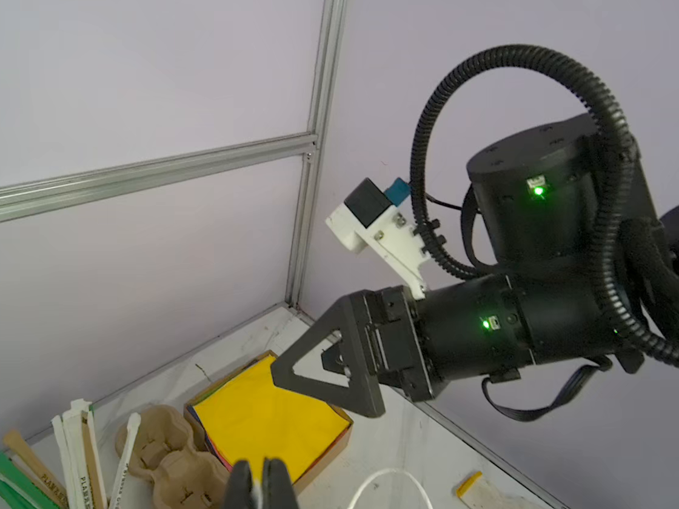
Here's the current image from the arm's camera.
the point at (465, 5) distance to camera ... 65.8cm
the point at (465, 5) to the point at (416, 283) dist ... 53.0cm
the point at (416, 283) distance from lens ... 30.3cm
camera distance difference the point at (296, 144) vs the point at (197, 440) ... 19.1cm
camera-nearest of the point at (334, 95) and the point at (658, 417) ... the point at (658, 417)
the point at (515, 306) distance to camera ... 26.4cm
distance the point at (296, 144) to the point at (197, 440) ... 54.3cm
